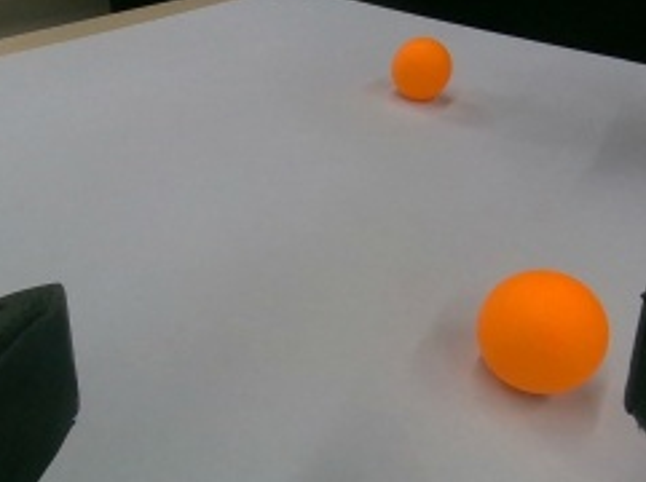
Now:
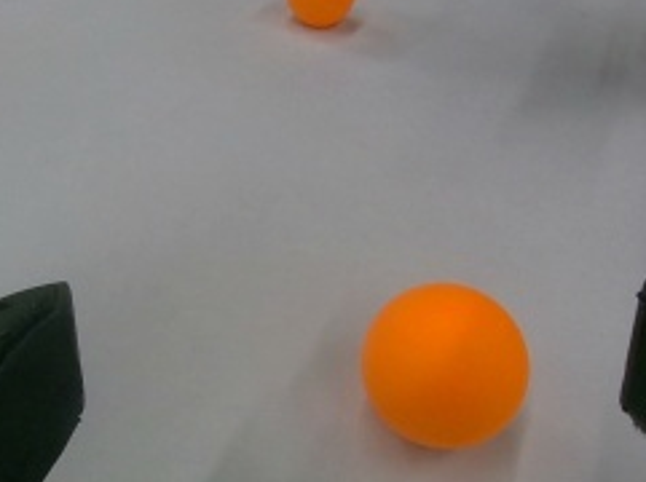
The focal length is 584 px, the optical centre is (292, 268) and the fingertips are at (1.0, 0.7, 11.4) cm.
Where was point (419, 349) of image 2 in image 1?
[524, 315]
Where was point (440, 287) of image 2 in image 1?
[541, 272]
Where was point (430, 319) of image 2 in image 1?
[533, 294]
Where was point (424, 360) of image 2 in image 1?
[530, 319]
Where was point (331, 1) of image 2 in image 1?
[429, 79]
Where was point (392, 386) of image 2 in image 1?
[502, 344]
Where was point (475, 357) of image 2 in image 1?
[569, 322]
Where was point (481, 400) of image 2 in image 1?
[573, 354]
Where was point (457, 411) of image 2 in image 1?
[554, 358]
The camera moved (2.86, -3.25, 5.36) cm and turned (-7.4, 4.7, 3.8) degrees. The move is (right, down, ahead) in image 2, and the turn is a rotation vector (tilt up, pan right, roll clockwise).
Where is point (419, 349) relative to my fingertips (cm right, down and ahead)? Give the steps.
In image 1: (524, 315)
Lens distortion: small
With the camera's turn undone = (524, 315) rotated by (7.4, -4.7, -3.8) degrees = (470, 226)
Parallax in y = 226 − 349 = -123 px
Pixels from centre = 226 − 268 = -42 px
Depth = (focal length × move down − pixels from centre × move ahead) ÷ parallax = (584 × (-3.25) − (-42) × 5.36) ÷ (-123) = (-1898 − (-225.12)) ÷ (-123) = -1672.88 ÷ (-123) = 13.6 cm
Right of the camera = (x − centre x) × depth ÷ focal length = (419 − 292) × 13.6 ÷ 584 = 3.0 cm
Down from the camera = (y − centre y) × depth ÷ focal length = (349 − 268) × 13.6 ÷ 584 = 1.9 cm
Offset = (right, down, depth) − fingertips = (3.0, 1.9, 13.6) − (1.0, 0.7, 11.4) = (2.0, 1.2, 2.2) cm
If I closed now, would that point be between the fingertips? no
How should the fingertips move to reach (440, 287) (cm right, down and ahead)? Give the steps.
In image 1: (541, 272)
Lens distortion: small
With the camera's turn undone = (541, 272) rotated by (7.4, -4.7, -3.8) degrees = (485, 183)
Parallax in y = 183 − 287 = -104 px
Pixels from centre = 183 − 268 = -85 px
Depth = (focal length × move down − pixels from centre × move ahead) ÷ parallax = (584 × (-3.25) − (-85) × 5.36) ÷ (-104) = (-1898 − (-455.6)) ÷ (-104) = -1442.4 ÷ (-104) = 13.9 cm
Right of the camera = (x − centre x) × depth ÷ focal length = (440 − 292) × 13.9 ÷ 584 = 3.5 cm
Down from the camera = (y − centre y) × depth ÷ focal length = (287 − 268) × 13.9 ÷ 584 = 0.5 cm
Offset = (right, down, depth) − fingertips = (3.5, 0.5, 13.9) − (1.0, 0.7, 11.4) = (2.5, -0.2, 2.5) cm
If I closed now, would that point be between the fingertips? no
